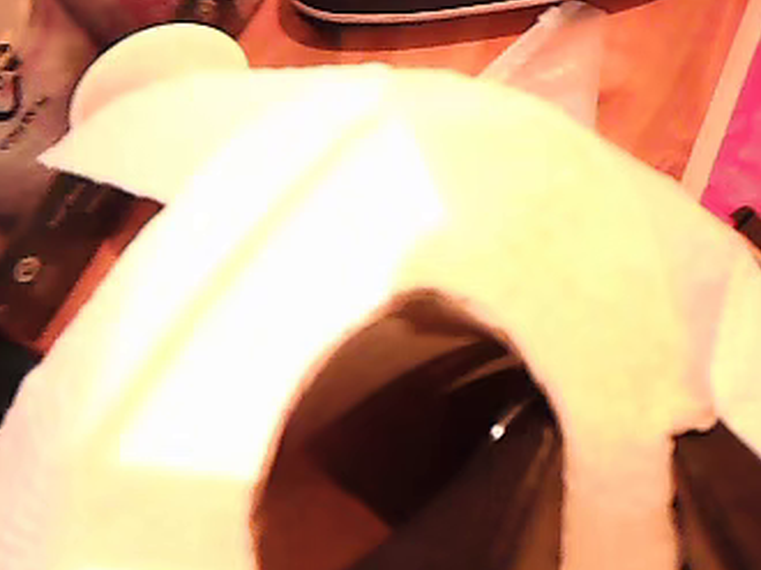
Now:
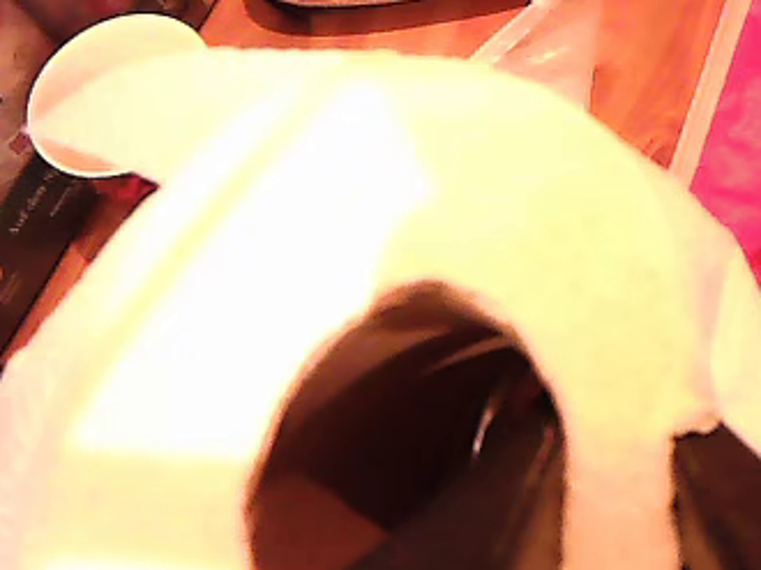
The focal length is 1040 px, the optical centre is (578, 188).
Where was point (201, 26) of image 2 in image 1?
[239, 36]
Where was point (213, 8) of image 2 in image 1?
[250, 20]
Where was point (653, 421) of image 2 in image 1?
moved
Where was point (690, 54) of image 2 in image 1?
[702, 78]
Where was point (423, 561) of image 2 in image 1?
on the gripper
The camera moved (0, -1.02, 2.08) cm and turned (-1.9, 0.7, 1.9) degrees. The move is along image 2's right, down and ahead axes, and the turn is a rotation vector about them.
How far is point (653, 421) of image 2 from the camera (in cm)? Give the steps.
Match in image 1: it moved, so can't triangulate
Estimated depth ≈ 10.7 cm
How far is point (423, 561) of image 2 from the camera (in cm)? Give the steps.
Match in image 1: it moves with the camera, so can't triangulate
Estimated depth ≈ 8.9 cm
